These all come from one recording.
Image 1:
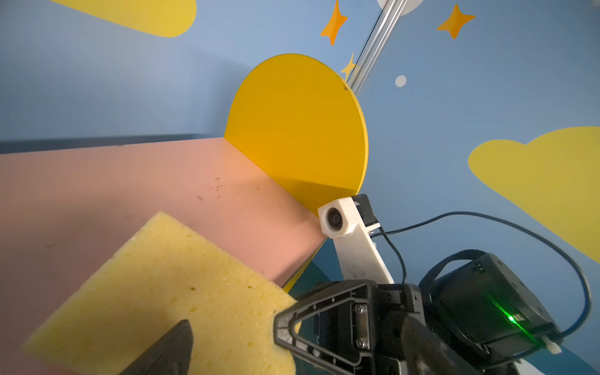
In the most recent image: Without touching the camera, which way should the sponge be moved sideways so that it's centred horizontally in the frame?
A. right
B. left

A

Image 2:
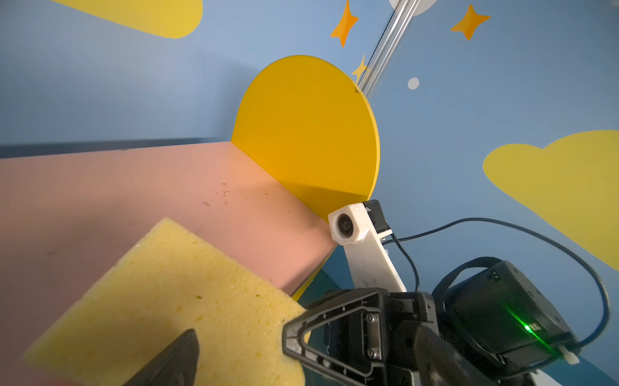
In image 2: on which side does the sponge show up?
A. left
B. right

A

